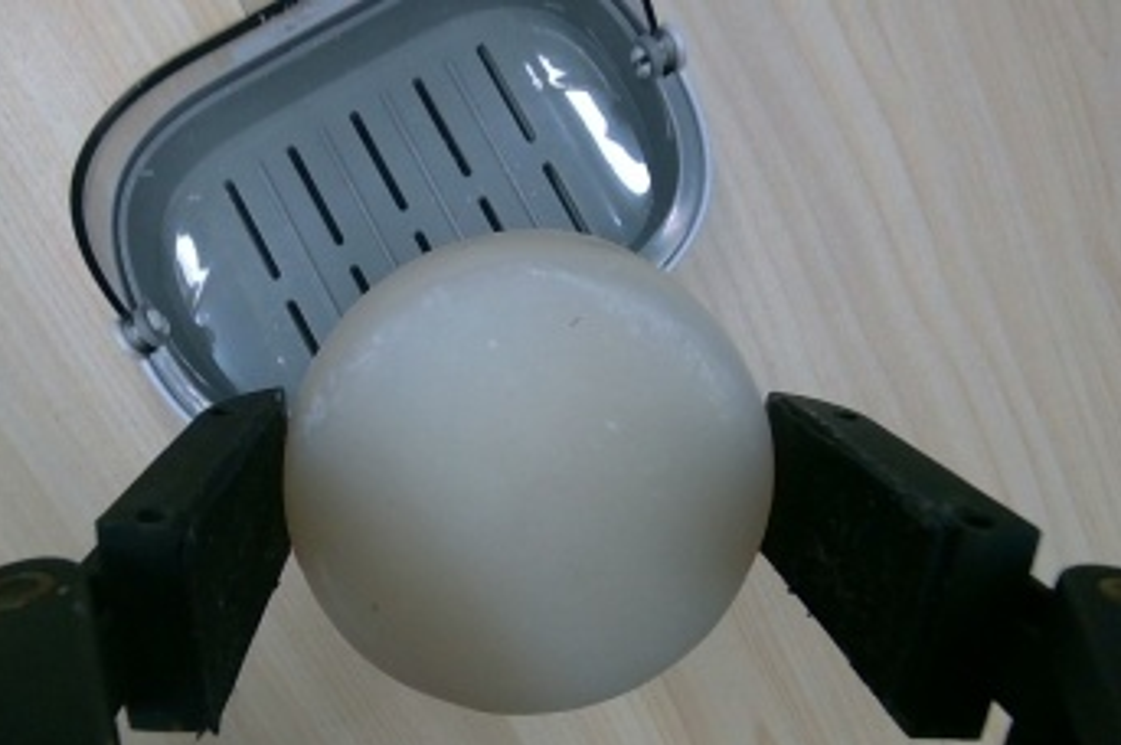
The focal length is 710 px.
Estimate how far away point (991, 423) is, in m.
0.221
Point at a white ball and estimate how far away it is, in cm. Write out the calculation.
Pixel: (527, 475)
Opposite edges: (355, 646), (697, 304)
Size in pixels = √((697 - 355)² + (646 - 304)²) = 484 px
Real size ≈ 5.8 cm
Depth = focal length · real size / size in pixels = 710 · 5.8 / 484 = 8.5 cm
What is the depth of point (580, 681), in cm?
8.3
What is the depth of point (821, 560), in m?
0.084
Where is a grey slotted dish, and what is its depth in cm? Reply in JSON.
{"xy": [308, 197], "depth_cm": 18.1}
